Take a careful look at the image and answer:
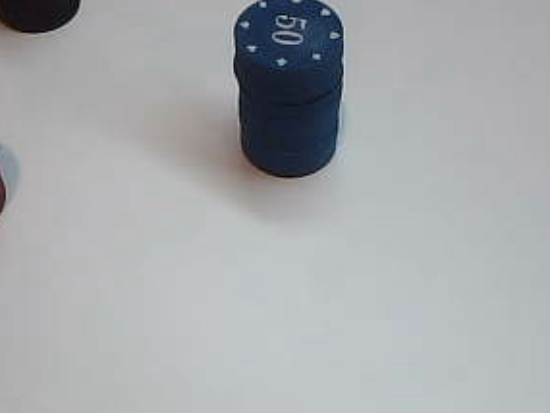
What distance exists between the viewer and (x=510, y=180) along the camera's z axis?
351 millimetres

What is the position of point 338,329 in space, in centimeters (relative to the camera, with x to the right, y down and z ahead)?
(2.2, 4.3, 30.8)

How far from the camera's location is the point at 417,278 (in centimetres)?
32.2

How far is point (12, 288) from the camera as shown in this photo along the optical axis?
0.314 meters

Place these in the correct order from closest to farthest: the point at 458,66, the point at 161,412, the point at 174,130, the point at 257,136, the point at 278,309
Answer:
the point at 161,412 < the point at 278,309 < the point at 257,136 < the point at 174,130 < the point at 458,66

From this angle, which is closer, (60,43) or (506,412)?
(506,412)

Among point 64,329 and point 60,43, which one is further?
point 60,43

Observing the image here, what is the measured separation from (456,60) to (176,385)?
19.2 centimetres

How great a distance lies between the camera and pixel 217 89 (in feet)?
1.239

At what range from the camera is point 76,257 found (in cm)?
32.3

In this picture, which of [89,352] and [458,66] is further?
[458,66]

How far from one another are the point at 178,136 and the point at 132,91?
0.033m

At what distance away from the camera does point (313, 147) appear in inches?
13.44

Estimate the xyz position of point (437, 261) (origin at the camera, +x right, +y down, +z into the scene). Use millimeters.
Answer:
(59, 20, 327)

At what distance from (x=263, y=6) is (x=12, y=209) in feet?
0.400

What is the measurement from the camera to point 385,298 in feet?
1.037

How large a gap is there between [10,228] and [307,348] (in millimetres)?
123

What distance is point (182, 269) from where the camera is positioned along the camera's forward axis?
12.64 inches

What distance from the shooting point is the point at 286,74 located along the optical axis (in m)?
0.310

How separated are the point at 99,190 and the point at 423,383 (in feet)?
0.473

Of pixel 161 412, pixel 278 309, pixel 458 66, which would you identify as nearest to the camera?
pixel 161 412

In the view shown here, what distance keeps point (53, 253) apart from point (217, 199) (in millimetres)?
66

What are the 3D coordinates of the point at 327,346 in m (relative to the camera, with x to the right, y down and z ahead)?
(0.018, 0.049, 0.303)
